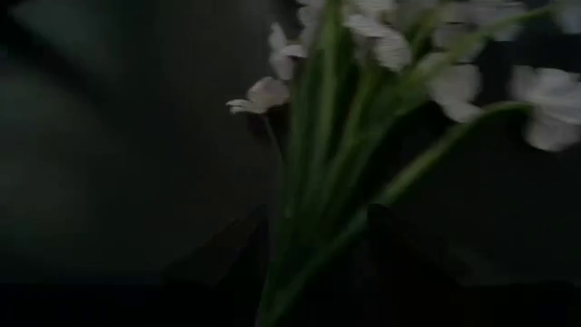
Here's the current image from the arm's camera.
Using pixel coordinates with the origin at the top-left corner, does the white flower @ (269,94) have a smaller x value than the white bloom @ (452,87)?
yes
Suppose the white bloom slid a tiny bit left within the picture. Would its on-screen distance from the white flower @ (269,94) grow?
no
